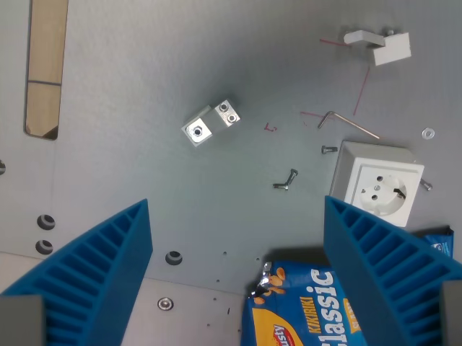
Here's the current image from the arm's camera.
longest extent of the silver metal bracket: 5 centimeters
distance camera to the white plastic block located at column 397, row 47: 36 centimeters
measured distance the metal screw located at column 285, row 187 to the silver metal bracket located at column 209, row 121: 11 centimeters
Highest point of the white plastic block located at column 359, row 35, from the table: 2 centimeters
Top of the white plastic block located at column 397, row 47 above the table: 2 centimeters
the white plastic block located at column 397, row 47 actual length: 3 centimeters
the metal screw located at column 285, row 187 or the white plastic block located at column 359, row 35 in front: the white plastic block
